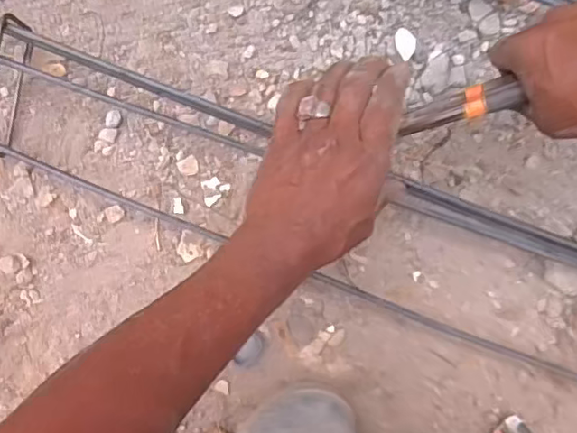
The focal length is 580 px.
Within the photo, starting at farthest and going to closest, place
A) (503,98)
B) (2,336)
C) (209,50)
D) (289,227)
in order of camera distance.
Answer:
(209,50) → (2,336) → (503,98) → (289,227)

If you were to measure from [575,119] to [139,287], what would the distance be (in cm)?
35.8

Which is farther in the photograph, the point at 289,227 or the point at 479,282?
the point at 479,282

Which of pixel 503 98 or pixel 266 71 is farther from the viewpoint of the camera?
pixel 266 71

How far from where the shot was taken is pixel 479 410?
555mm

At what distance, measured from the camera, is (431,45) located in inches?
23.73

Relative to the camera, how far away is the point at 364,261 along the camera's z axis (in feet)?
1.823

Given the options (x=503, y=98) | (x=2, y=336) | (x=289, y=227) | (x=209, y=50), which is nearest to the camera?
(x=289, y=227)

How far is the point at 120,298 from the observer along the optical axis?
51.3cm

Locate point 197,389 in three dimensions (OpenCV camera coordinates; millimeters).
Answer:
(-49, 93, 302)

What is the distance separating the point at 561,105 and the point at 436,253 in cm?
19.9

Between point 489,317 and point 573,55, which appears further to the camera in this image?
point 489,317

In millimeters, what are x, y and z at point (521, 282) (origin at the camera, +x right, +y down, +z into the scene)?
(209, 63, 578)

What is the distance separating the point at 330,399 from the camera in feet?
1.577

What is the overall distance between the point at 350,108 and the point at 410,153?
190 millimetres

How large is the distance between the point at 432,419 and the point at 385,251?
0.158 m

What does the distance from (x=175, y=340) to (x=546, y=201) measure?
1.401 feet

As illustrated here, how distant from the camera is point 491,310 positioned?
571 mm

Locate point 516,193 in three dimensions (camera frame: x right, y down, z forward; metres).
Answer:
(0.208, -0.020, 0.592)

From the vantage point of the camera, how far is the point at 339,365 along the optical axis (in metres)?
0.540

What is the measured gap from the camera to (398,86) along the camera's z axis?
0.407 metres

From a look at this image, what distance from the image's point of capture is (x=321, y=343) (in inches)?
21.17

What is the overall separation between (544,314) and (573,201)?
11.1 cm
